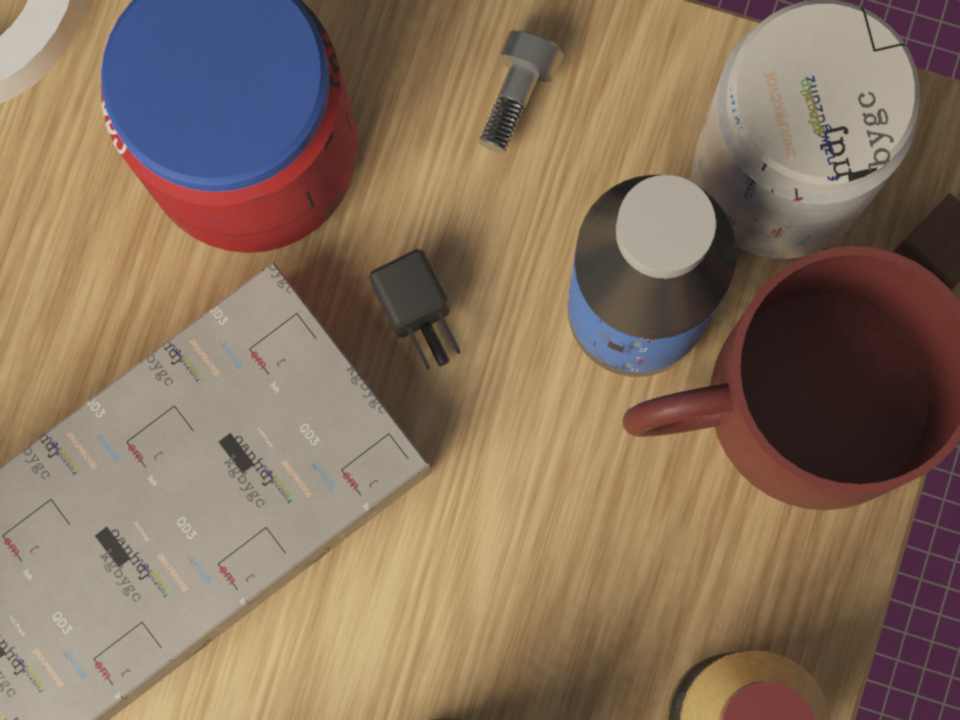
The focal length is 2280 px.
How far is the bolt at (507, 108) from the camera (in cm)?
86.4
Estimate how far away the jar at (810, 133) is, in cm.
76.8
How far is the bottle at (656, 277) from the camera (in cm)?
74.5
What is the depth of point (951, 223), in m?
0.844
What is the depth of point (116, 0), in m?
0.886
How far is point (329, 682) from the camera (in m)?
0.850
